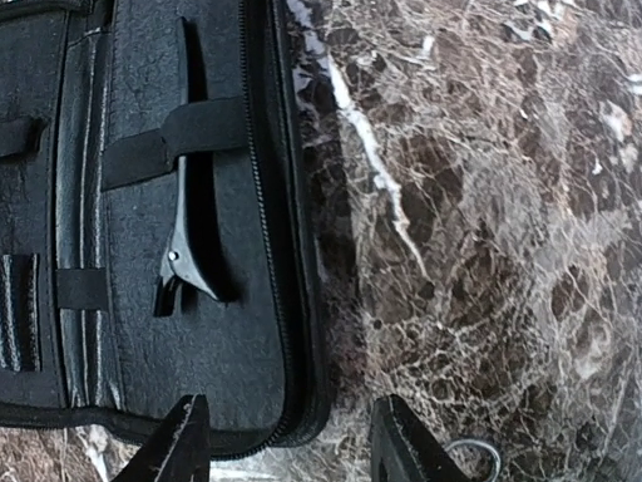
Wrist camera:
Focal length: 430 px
<question>Would the hand remain short of the black case at 43,219 following a 22 cm forward move along its axis?
1: Yes 2: No</question>
<answer>2</answer>
<question>In the end effector's frame, what is the left/right and up/down move toward the black case at 43,219?
1: left by 11.4 cm, then up by 0.3 cm 2: right by 11.4 cm, then up by 0.3 cm</question>
<answer>1</answer>
